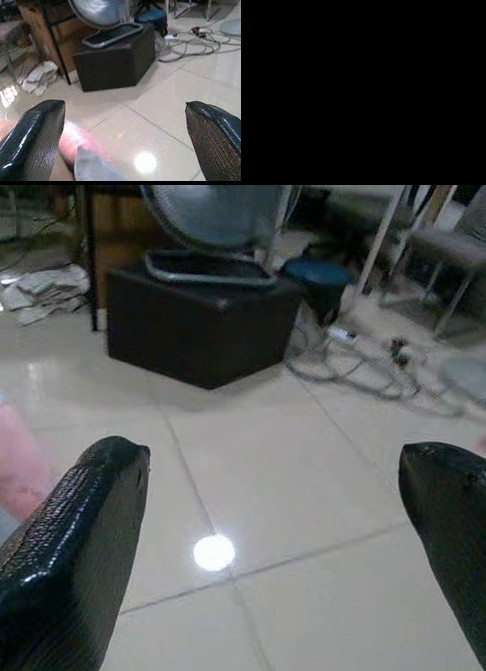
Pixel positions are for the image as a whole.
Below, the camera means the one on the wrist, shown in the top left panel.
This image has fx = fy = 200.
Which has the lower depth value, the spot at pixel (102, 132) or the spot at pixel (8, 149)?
Between the spot at pixel (102, 132) and the spot at pixel (8, 149), the lens is nearest to the spot at pixel (8, 149).
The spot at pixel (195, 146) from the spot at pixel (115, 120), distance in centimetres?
The segment joining the spot at pixel (195, 146) and the spot at pixel (115, 120) has a length of 101.0 centimeters.
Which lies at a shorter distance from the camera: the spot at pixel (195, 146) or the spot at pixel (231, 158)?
Comparing the spot at pixel (195, 146) with the spot at pixel (231, 158), the nearer to the camera is the spot at pixel (231, 158).
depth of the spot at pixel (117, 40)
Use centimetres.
From the lens, the spot at pixel (117, 40) is about 119.1 centimeters away.
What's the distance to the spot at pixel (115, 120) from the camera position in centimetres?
Along the camera's viewing axis, the spot at pixel (115, 120) is 109.6 centimeters out.
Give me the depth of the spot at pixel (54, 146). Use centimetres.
From the viewpoint of this photo, the spot at pixel (54, 146) is 9.0 centimeters away.
